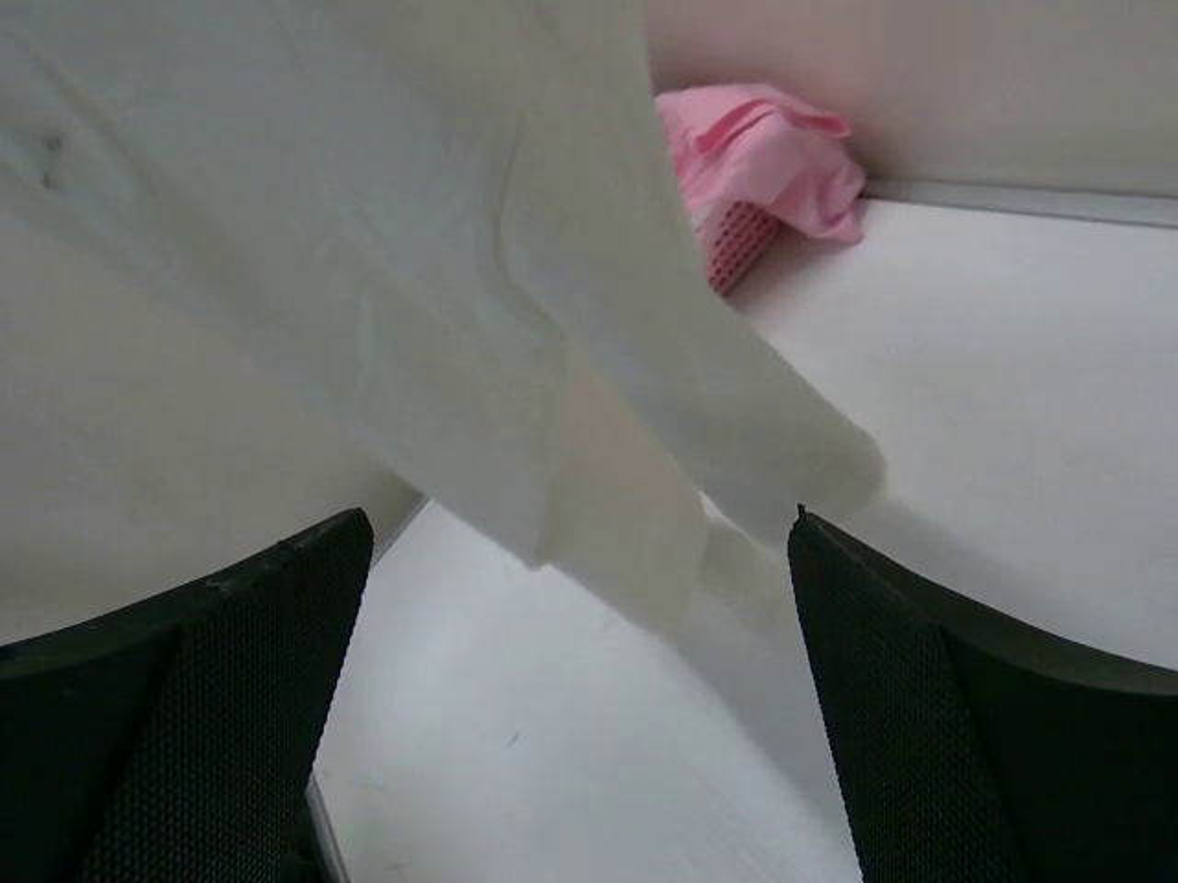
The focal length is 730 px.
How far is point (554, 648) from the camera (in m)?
0.54
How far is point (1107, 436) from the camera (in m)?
0.39
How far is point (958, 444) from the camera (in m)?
0.44
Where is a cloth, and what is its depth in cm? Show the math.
Position in the image: (755, 146)
Endpoints: (753, 203), (772, 87)
Size in the image = √((772 − 753)² + (203 − 87)²) = 118 px
Actual size ≈ 9.7 cm
Distance from the camera = focal length × actual size / size in the image = 730 × 9.7 / 118 = 60.0 cm
